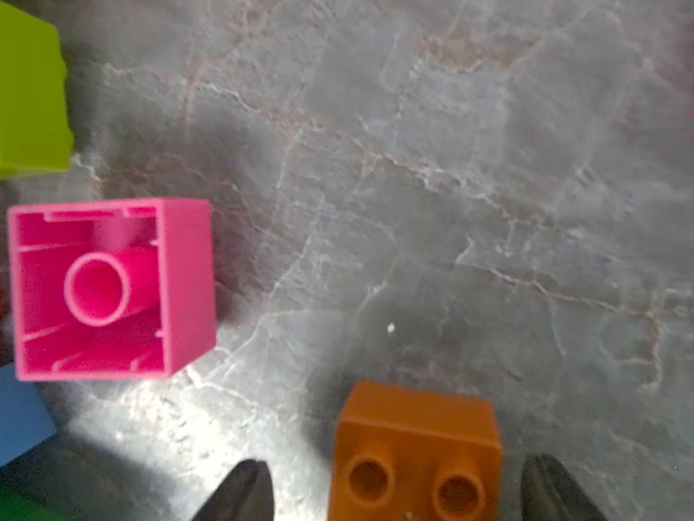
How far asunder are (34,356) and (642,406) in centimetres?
12.7

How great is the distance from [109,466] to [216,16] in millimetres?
105

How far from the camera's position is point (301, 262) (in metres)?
0.113

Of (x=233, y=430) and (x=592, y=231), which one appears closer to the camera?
(x=592, y=231)

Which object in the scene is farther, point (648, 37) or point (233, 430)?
point (233, 430)

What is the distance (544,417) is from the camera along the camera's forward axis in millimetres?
106

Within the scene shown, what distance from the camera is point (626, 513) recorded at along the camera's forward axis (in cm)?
10.4

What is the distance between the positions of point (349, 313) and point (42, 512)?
0.297ft

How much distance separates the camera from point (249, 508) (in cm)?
9.0

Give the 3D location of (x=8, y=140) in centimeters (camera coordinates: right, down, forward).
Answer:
(-6.7, -2.3, 10.0)

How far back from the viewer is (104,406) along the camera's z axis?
0.127 metres

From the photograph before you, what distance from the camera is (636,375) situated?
101 mm

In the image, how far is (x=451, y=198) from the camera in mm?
104

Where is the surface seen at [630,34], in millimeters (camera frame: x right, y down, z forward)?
(62, -46, 93)

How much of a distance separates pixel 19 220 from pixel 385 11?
0.085 m

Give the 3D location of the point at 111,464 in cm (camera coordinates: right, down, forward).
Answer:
(-5.7, 4.6, 12.8)

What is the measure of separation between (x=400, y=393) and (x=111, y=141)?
8.8cm

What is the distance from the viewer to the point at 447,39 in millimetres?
101

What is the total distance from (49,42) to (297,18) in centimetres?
5.5

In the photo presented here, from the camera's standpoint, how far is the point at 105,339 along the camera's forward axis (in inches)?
4.31
